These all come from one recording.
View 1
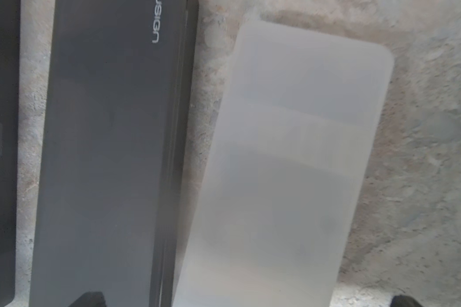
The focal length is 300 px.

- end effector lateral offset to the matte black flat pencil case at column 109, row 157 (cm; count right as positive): -7
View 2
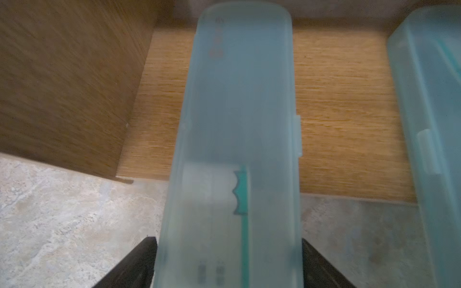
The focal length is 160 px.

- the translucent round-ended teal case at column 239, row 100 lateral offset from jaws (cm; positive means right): +1
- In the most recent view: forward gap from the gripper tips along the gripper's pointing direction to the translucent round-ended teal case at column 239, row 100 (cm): 5
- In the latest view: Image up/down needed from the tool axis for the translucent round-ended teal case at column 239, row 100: up
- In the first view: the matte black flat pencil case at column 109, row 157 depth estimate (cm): 15
